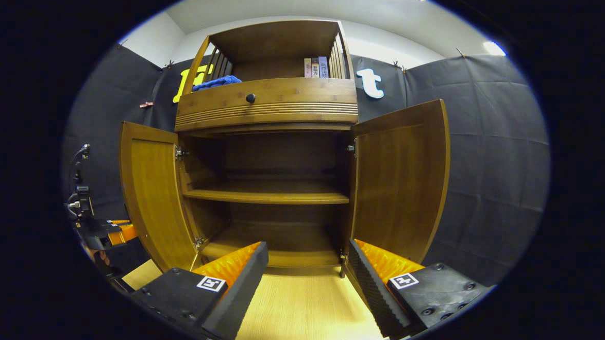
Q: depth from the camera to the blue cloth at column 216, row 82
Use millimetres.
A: 426 millimetres.
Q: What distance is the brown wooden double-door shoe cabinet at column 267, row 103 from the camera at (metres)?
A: I'd say 0.405 metres.
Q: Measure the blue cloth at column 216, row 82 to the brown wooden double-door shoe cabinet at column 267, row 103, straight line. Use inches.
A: The distance is about 9.3 inches.
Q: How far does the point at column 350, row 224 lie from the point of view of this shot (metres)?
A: The depth is 0.437 metres.
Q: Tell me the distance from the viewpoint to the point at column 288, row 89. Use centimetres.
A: The depth is 40.2 centimetres.
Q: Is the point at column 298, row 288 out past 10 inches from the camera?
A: Yes
